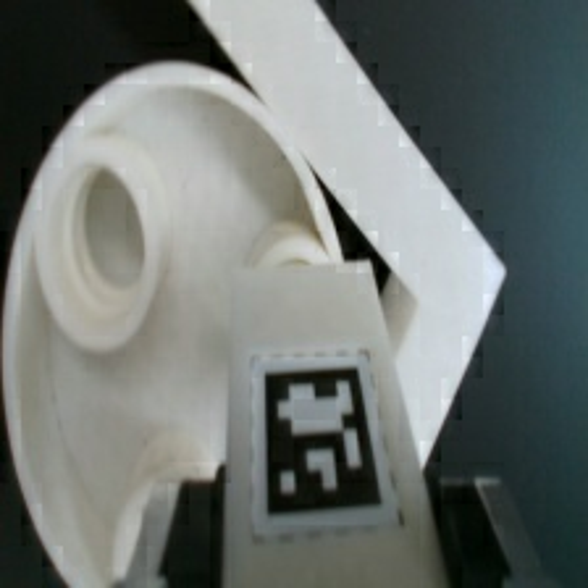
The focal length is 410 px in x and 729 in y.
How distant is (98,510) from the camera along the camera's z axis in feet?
0.498

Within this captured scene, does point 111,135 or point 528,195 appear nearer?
point 111,135

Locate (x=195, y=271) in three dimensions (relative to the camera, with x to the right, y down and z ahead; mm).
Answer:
(-36, -3, 145)

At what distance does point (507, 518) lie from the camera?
7.3 cm

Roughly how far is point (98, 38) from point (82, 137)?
28 millimetres

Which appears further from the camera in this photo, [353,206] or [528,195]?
[528,195]

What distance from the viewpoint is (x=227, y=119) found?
136mm

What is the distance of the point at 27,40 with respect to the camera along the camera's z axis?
0.137 metres

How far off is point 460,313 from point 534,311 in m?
0.053

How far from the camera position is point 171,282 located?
145 millimetres

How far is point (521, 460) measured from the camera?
0.170 metres

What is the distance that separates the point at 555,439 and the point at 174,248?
156mm

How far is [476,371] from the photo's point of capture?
0.164 metres

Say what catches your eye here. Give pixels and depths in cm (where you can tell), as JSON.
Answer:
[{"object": "held leg", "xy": [311, 395]}, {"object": "seat disc", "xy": [93, 368], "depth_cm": 14.7}]

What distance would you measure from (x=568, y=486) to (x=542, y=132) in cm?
8.4

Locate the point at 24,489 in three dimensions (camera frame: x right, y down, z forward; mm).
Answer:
(-86, 36, 131)

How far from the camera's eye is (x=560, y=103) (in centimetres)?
15.3
